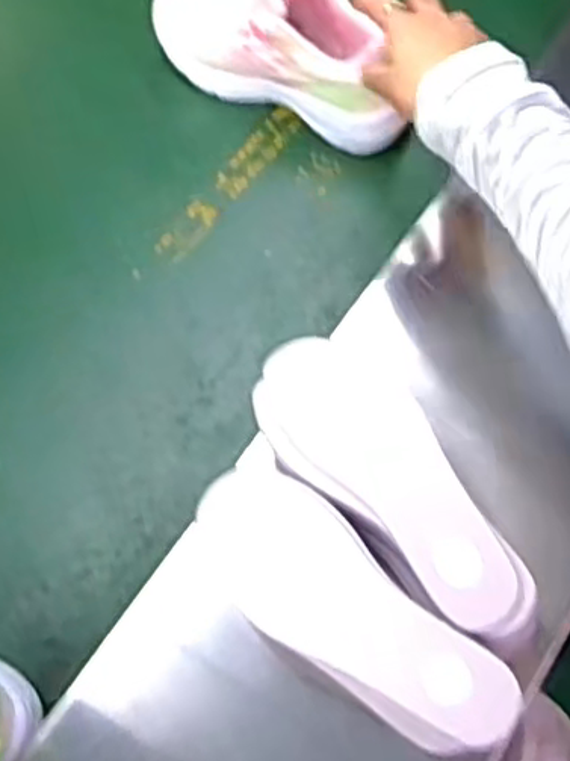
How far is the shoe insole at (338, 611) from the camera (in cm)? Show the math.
Edge pixels: (208, 487), (491, 747)
True size ≈ 22.5 cm
Size in the image = √((491 − 208)² + (747 − 487)²) = 384 px
Focal length ≈ 920 px
Distance = focal length × true size / size in the image = 920 × 22.5 / 384 = 53.9 cm
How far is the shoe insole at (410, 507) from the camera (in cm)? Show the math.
Edge pixels: (267, 356), (535, 605)
True size ≈ 22.6 cm
Size in the image = √((535 − 267)² + (605 − 356)²) = 366 px
Distance = focal length × true size / size in the image = 920 × 22.6 / 366 = 56.8 cm
